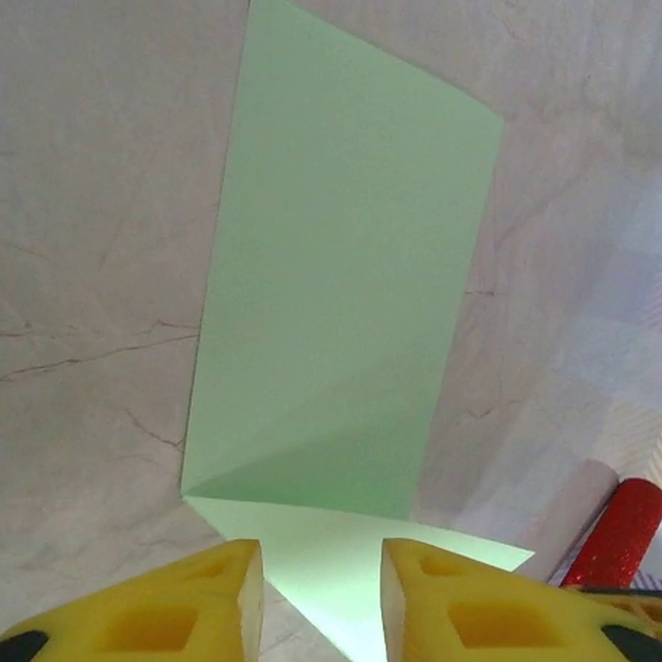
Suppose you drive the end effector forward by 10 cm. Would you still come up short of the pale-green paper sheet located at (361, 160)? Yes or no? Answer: no
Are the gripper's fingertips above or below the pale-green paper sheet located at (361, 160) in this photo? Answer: below
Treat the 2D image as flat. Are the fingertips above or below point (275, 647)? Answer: above
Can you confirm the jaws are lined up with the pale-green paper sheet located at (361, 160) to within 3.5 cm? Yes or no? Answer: no
